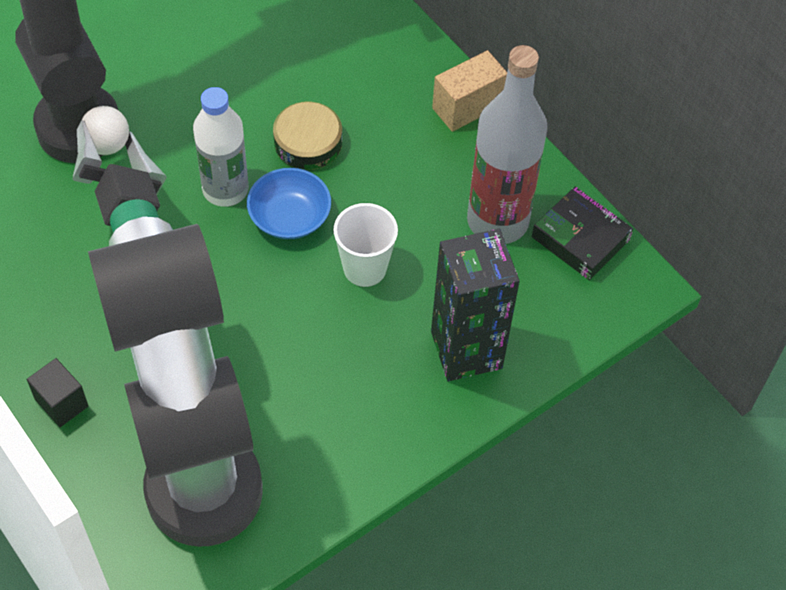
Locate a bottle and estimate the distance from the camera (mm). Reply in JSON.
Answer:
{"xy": [220, 150], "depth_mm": 1683}

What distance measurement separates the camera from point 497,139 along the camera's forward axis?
1.600 metres

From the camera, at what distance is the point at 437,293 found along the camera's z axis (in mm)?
1609

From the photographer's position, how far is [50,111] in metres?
1.770

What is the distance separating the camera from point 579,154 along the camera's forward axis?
2.327 m

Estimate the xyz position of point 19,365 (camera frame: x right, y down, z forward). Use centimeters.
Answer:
(-42.4, 8.0, 166.2)

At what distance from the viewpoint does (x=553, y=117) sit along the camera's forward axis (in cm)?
233.6

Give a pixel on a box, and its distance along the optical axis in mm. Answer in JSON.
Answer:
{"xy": [582, 233], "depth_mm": 1741}

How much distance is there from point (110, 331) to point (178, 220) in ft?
1.541

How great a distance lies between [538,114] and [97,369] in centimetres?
57.2

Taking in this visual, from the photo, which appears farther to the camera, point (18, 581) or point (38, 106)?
point (18, 581)

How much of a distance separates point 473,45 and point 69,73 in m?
0.927

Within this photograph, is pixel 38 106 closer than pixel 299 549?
No

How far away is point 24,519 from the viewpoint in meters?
1.425

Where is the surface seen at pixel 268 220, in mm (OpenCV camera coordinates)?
(-150, -90, 1767)

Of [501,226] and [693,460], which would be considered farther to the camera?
[693,460]

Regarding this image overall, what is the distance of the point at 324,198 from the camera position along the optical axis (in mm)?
1767

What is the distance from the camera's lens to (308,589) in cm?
216.3

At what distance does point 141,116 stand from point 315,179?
9.84 inches
